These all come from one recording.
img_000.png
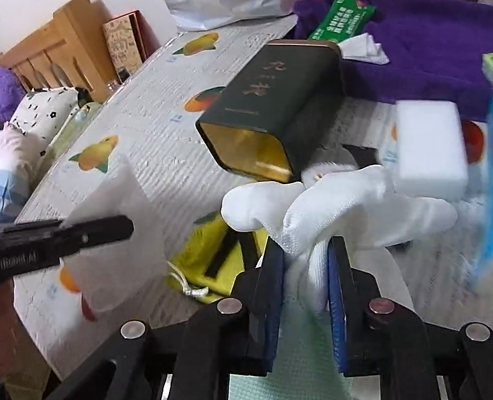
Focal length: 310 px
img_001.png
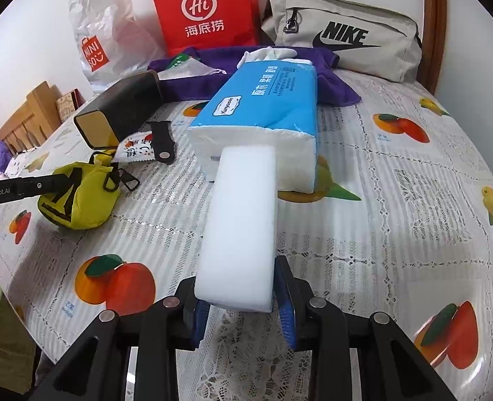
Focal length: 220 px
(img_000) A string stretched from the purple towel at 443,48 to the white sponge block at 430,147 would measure 7.6 inches.
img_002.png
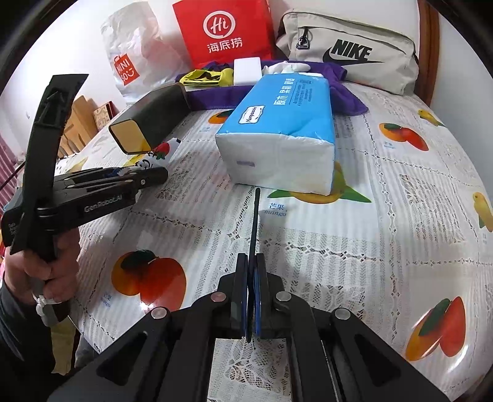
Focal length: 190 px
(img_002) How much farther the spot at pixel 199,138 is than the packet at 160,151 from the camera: 2.0 inches.
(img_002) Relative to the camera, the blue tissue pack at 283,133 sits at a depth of 4.6 inches.
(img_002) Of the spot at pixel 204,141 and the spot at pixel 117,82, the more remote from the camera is the spot at pixel 117,82.
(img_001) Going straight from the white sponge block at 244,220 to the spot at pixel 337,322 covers 2.2 inches.
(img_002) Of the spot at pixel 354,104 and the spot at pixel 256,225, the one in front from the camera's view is the spot at pixel 256,225.
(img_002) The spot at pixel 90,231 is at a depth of 6.8 inches.
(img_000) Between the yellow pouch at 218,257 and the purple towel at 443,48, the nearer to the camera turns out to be the yellow pouch.
